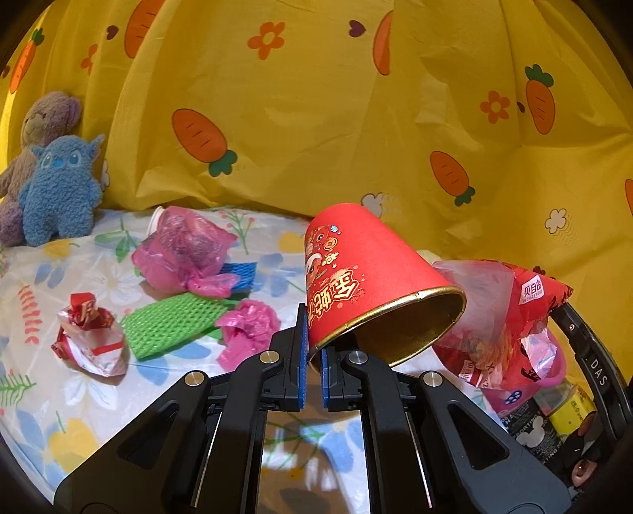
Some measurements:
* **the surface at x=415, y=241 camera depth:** 572 mm
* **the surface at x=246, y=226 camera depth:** 438 mm
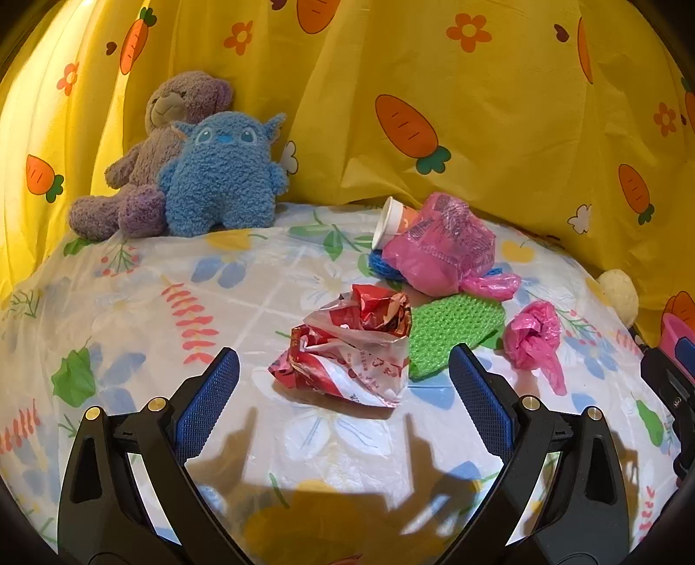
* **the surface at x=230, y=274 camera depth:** 279 mm
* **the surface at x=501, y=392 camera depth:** 72 mm
